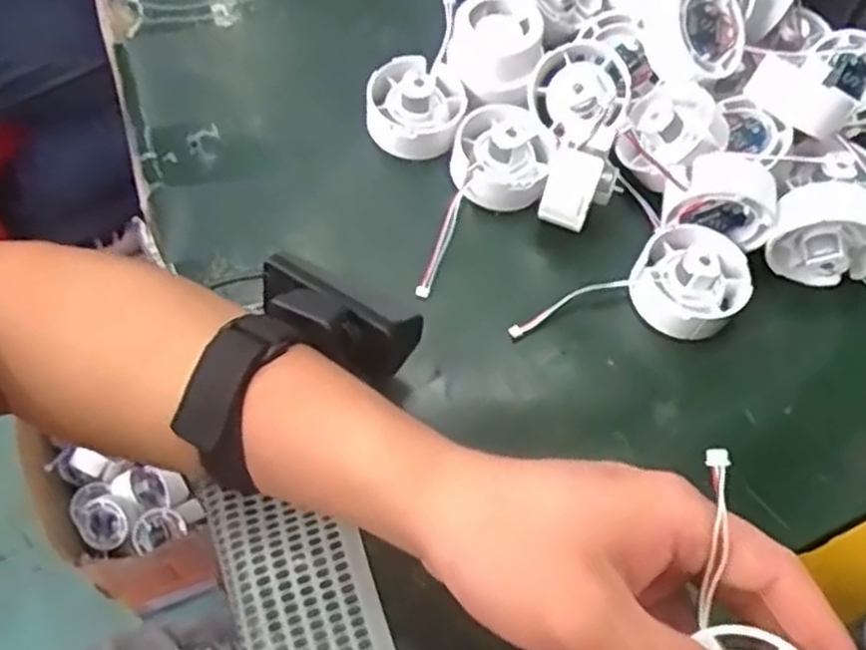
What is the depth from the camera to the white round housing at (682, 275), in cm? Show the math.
Edge pixels: (627, 284), (753, 284)
Actual size across the line of sight ~ 6.3 cm
Apparent size = 753 - 627 = 126 px
Focal length ~ 800 px
Distance from the camera = focal length * actual size / apparent size = 800 * 6.3 / 126 = 40.0 cm
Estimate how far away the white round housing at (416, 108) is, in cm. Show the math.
Edge pixels: (416, 54), (416, 161)
Actual size across the line of sight ~ 6.0 cm
Apparent size = 161 - 54 = 107 px
Distance from the camera = focal length * actual size / apparent size = 800 * 6.0 / 107 = 44.9 cm
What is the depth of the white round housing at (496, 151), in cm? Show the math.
Edge pixels: (502, 104), (502, 212)
Actual size across the line of sight ~ 5.9 cm
Apparent size = 212 - 104 = 108 px
Distance from the camera = focal length * actual size / apparent size = 800 * 5.9 / 108 = 43.7 cm
